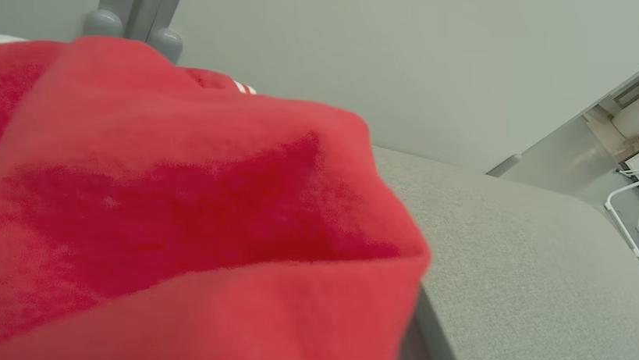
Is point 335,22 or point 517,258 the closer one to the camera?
point 517,258

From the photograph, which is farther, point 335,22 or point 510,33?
point 510,33

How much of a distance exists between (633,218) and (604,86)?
7.170ft

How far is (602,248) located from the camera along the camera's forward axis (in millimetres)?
619

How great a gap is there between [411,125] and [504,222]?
0.376 metres

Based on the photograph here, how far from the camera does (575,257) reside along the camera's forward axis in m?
0.530

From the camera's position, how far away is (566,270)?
19.14 inches

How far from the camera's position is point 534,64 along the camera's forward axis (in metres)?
0.730

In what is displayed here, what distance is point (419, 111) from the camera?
0.764 m

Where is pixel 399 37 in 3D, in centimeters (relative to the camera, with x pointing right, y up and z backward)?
(12.8, 22.5, -59.4)

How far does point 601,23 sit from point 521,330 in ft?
2.116

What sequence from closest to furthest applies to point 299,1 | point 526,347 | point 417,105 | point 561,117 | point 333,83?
point 526,347
point 299,1
point 333,83
point 417,105
point 561,117

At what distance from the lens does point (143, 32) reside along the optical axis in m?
0.481

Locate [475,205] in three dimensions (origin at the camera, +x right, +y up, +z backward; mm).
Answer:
(182, -30, -439)

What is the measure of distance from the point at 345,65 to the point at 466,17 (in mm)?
207

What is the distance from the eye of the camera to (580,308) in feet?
1.468

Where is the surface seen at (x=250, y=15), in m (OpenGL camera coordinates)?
(-0.092, 0.218, -0.503)

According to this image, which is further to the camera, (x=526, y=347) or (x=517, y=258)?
(x=517, y=258)

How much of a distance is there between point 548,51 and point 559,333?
21.92 inches

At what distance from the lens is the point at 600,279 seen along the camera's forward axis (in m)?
0.537

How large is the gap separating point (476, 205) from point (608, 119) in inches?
163.89

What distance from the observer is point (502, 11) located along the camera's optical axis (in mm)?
597

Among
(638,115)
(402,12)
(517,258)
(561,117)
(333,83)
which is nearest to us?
(517,258)
